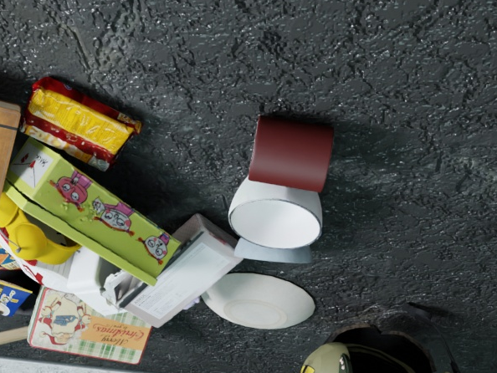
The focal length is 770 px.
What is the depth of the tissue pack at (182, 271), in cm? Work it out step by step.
Opposite edges: (131, 314), (224, 231)
Real size ≈ 18.1 cm
Size in the image = √((224 − 131)² + (314 − 231)²) = 125 px
Depth = focal length × real size / size in the image = 770 × 18.1 / 125 = 111.5 cm
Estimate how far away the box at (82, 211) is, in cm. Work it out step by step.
Opposite edges: (11, 162), (164, 267)
Real size ≈ 24.2 cm
Size in the image = √((164 − 11)² + (267 − 162)²) = 186 px
Depth = focal length × real size / size in the image = 770 × 24.2 / 186 = 100.2 cm
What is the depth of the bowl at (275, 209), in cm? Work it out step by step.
Opposite edges: (228, 213), (322, 213)
Real size ≈ 11.7 cm
Size in the image = 322 − 228 = 94 px
Depth = focal length × real size / size in the image = 770 × 11.7 / 94 = 95.8 cm
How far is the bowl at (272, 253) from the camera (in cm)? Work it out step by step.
Opposite edges: (234, 247), (312, 257)
Real size ≈ 10.5 cm
Size in the image = √((312 − 234)² + (257 − 247)²) = 79 px
Depth = focal length × real size / size in the image = 770 × 10.5 / 79 = 102.3 cm
